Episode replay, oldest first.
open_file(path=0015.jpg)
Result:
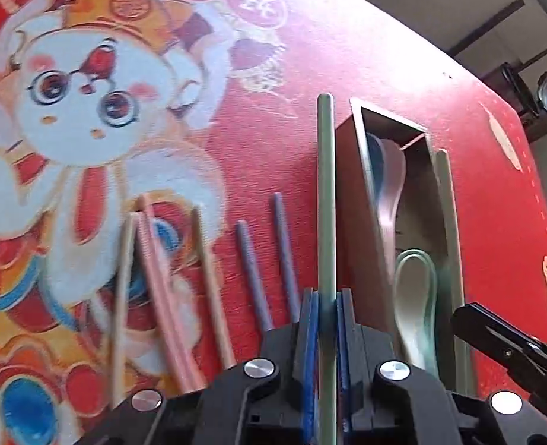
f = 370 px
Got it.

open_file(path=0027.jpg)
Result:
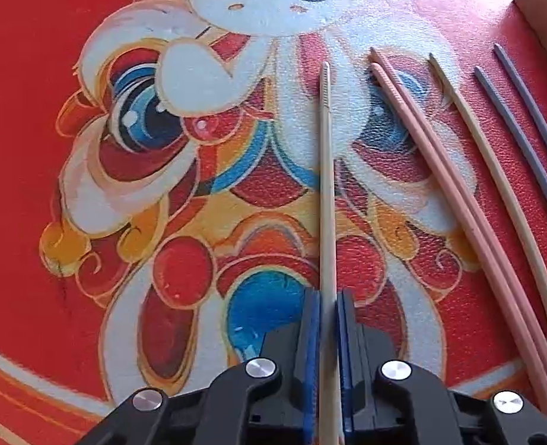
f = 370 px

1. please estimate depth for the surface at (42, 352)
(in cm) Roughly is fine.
12 centimetres
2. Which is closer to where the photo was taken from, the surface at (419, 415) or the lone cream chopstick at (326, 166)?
the surface at (419, 415)
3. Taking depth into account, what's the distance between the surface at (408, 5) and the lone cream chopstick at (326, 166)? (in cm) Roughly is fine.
14 centimetres
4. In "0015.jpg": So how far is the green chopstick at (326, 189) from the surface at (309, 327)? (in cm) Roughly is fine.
7 centimetres
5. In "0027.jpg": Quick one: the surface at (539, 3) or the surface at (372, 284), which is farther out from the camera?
the surface at (539, 3)
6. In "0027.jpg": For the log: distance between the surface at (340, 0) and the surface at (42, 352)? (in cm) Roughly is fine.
24 centimetres
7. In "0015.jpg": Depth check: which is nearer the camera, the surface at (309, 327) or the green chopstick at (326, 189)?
the surface at (309, 327)
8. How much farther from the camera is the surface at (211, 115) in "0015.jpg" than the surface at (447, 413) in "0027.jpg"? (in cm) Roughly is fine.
20 centimetres
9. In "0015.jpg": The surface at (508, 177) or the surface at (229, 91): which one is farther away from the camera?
the surface at (508, 177)
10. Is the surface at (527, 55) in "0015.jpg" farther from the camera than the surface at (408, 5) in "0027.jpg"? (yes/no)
yes
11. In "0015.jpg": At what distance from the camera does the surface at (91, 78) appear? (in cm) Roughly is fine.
22 centimetres
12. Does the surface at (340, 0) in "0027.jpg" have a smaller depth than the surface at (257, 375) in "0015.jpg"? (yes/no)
no
